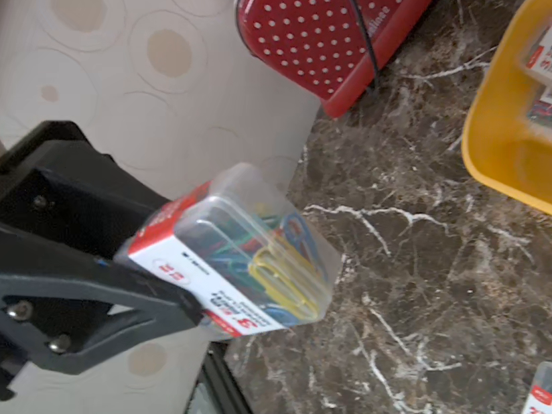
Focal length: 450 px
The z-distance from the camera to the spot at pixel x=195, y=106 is 76.5 cm.
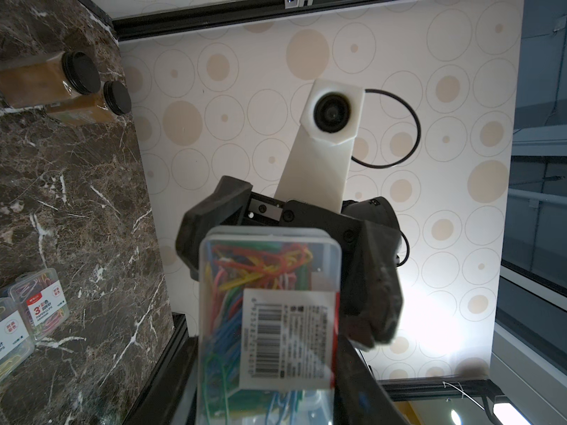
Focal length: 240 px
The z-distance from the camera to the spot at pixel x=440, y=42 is 60.3 cm.
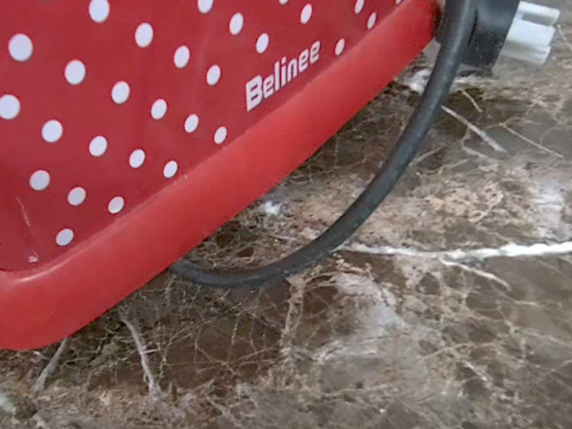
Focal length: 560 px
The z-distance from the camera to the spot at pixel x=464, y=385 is 19.1 cm.
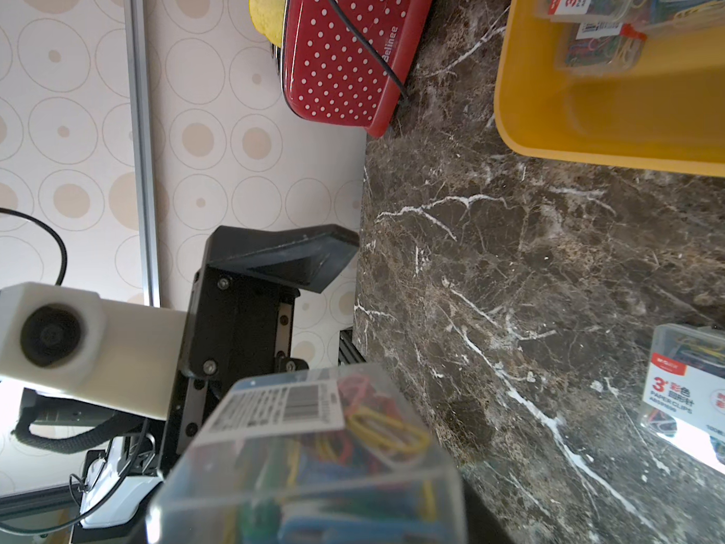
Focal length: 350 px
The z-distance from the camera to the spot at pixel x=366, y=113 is 55.5 cm.
